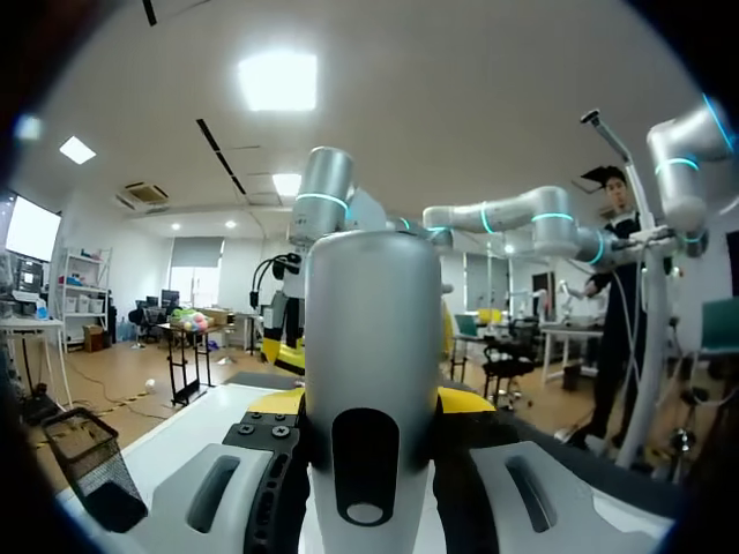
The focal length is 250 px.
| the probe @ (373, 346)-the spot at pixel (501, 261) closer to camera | the probe @ (373, 346) |
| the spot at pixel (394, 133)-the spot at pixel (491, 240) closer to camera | the spot at pixel (394, 133) |
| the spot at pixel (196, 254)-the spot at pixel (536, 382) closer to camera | the spot at pixel (536, 382) |
